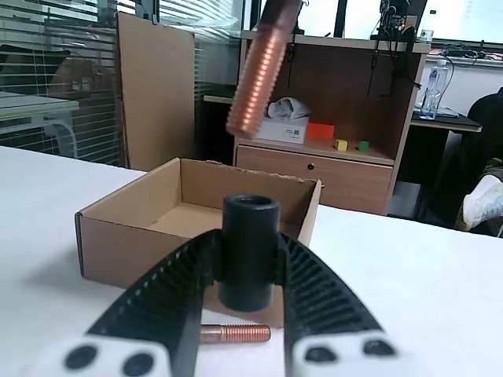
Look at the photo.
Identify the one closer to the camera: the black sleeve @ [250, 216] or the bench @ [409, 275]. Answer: the black sleeve
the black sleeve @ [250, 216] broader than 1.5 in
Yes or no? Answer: no
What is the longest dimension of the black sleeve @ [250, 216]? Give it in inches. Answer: approx. 1.7 in
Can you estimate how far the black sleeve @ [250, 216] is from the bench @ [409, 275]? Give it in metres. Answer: approx. 0.242 m
